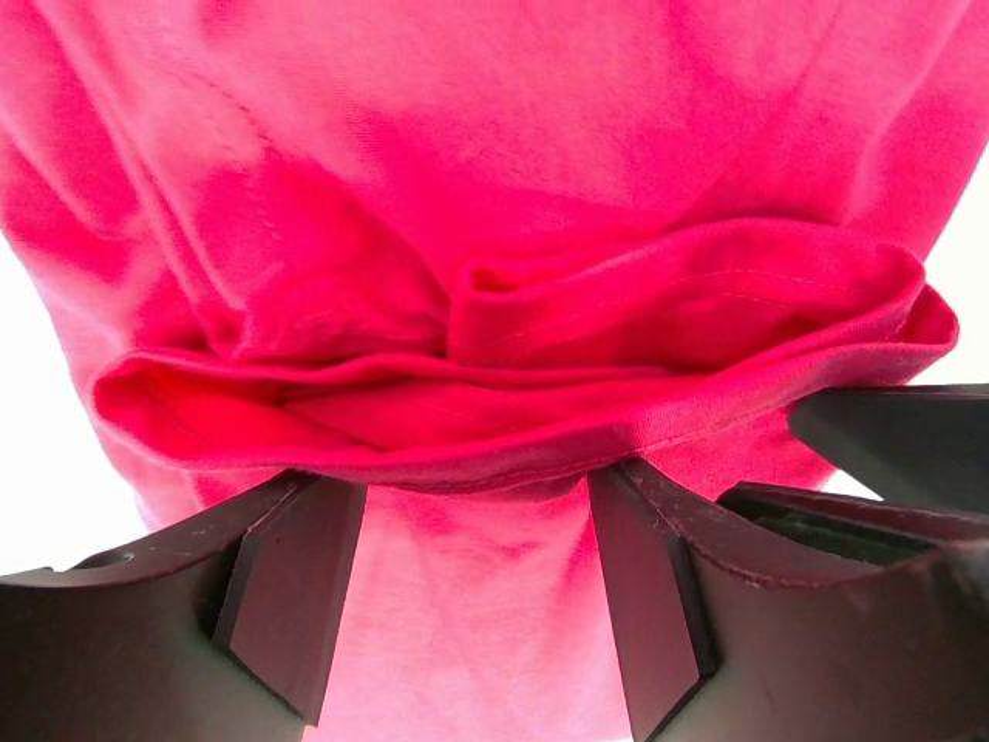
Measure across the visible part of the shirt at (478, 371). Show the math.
Real size ~ 19.4 cm
Edges: (71, 371), (920, 371)
Size in the image = 920 - 71 = 849 px
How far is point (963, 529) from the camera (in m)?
0.089
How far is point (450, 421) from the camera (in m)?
0.128
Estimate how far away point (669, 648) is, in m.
0.080
